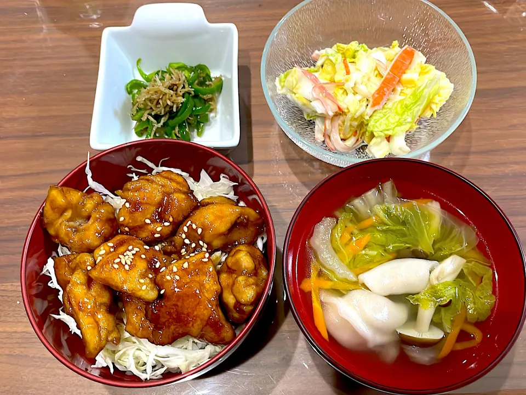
Input: Along the viewing direction, how far away is the surface at x=349, y=333? Use a full sentence.
Output: The surface at x=349, y=333 sits 33.2 centimetres from the camera.
Input: which of the imitation crab stick at x=392, y=77 and the glazed chicken piece at x=182, y=306 does the camera see from farther away
Use a full sentence.
Output: Of the pair the imitation crab stick at x=392, y=77 and the glazed chicken piece at x=182, y=306, the one farther out is the imitation crab stick.
Input: Tell me the distance between the camera and the shredded carrot at x=317, y=301. Use a full sentence.
Output: The camera depth at the shredded carrot at x=317, y=301 is 34.1 centimetres.
